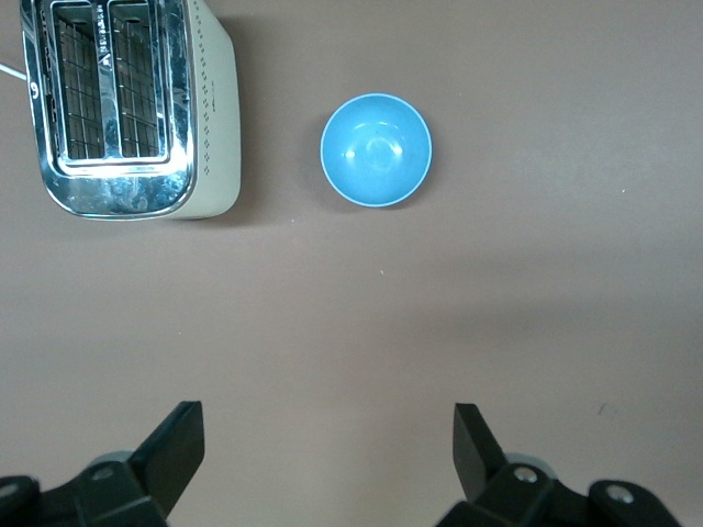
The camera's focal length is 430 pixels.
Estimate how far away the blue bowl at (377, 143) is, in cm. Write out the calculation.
True size ≈ 13.7 cm
Opposite edges: (376, 93), (376, 206)
Size in the image = 206 − 93 = 113 px
Depth = focal length × true size ÷ size in the image = 430 × 13.7 ÷ 113 = 52.1 cm
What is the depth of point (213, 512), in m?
0.630
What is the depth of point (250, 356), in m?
0.601
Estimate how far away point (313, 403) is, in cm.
60.8
